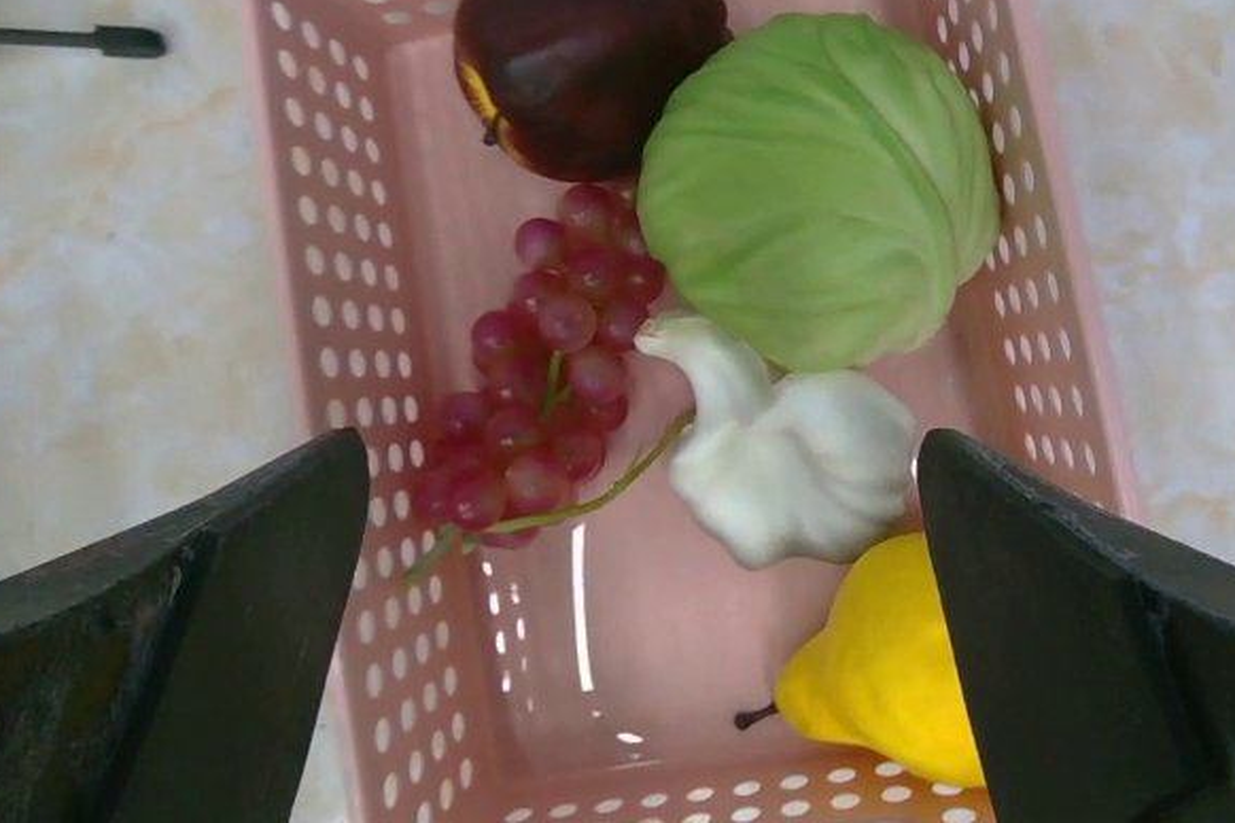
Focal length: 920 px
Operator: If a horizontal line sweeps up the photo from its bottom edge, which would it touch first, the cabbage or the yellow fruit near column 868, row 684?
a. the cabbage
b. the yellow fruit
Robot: b.
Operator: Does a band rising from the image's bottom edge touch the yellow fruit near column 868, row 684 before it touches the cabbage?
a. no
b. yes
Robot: b.
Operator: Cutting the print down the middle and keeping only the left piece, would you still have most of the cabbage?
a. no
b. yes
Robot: a.
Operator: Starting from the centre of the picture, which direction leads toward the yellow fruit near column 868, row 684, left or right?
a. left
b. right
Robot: b.
